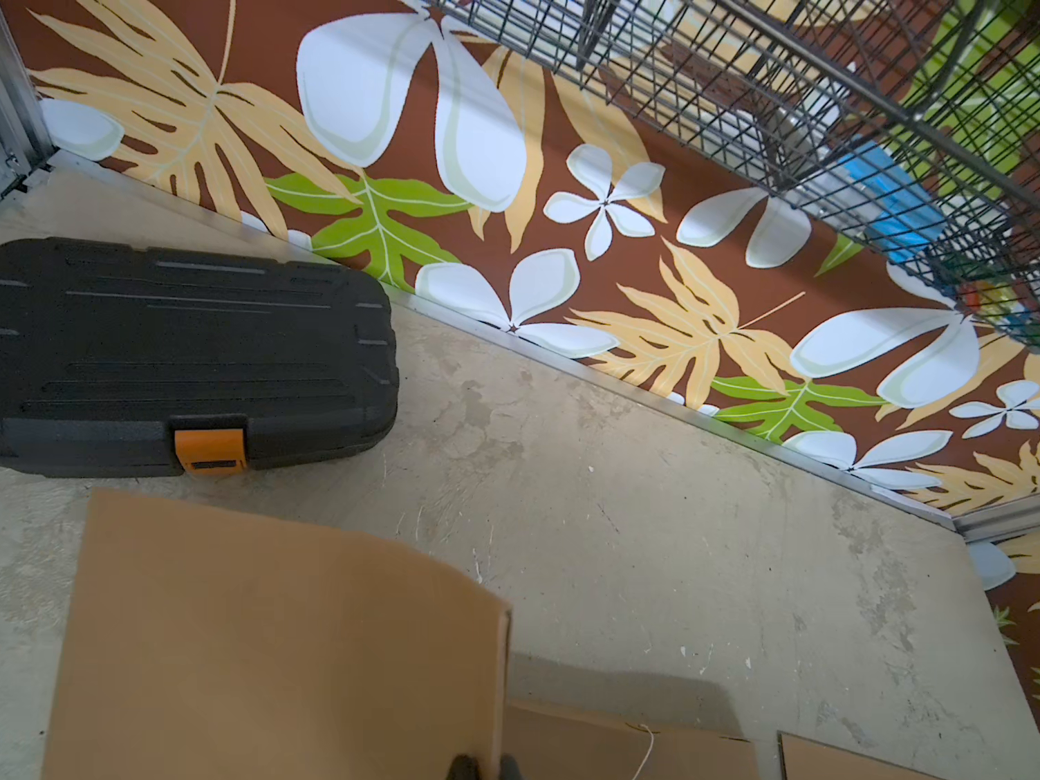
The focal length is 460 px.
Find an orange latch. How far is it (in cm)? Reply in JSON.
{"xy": [212, 451], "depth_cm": 28.5}
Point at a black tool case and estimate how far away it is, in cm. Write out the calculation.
Location: (157, 361)
Edges: (162, 475), (184, 251)
Size in the image = sqrt((184 - 162)^2 + (475 - 251)^2) = 225 px
Actual size ≈ 13.9 cm
Distance from the camera = focal length * actual size / size in the image = 460 * 13.9 / 225 = 28.4 cm
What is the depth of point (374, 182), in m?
0.404
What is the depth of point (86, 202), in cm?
38.3
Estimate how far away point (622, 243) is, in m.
0.411
